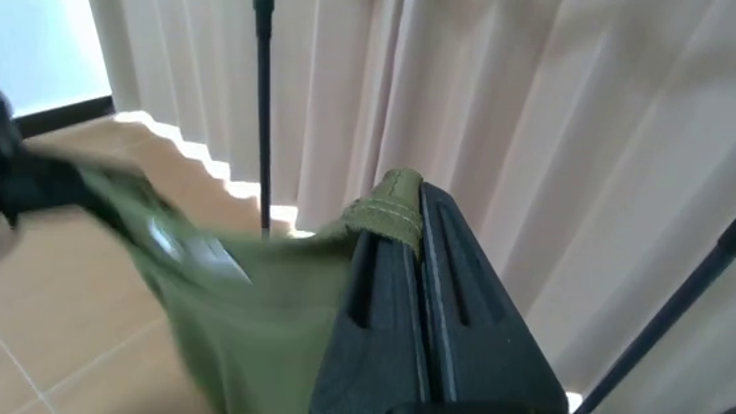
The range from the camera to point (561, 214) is 0.853 meters.
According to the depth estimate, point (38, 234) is 1.246 meters from the camera.
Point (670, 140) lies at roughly 0.692 meters from the camera.
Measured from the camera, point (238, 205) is 1.357 meters away.
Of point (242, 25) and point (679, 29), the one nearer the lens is point (679, 29).
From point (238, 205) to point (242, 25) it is 0.574 meters.
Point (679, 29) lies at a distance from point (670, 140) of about 0.178 meters.
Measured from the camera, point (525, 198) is 0.880 meters away.
